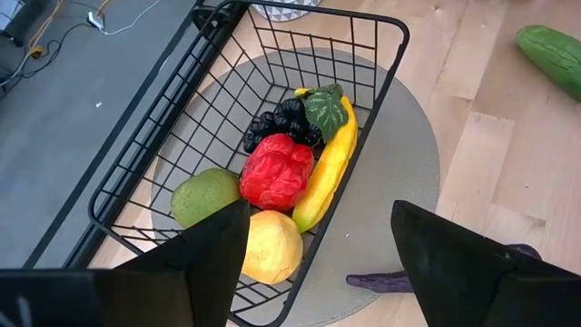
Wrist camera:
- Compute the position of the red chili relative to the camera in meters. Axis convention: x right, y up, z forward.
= (-0.013, 0.002, 0.284)
